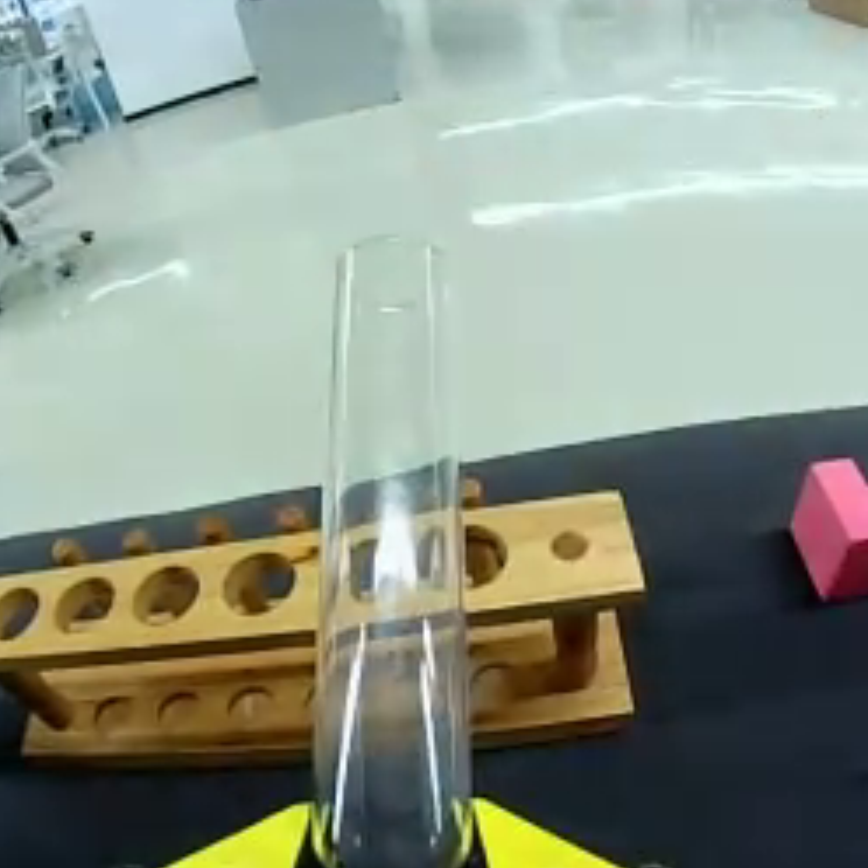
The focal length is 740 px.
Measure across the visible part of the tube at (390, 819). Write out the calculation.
Real span ≈ 2.1 cm
Edges: (316, 819), (470, 819)
Span in pixels = 470 − 316 = 154 px
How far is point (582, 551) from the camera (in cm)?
19.8
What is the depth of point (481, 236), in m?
2.140
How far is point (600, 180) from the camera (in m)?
2.297
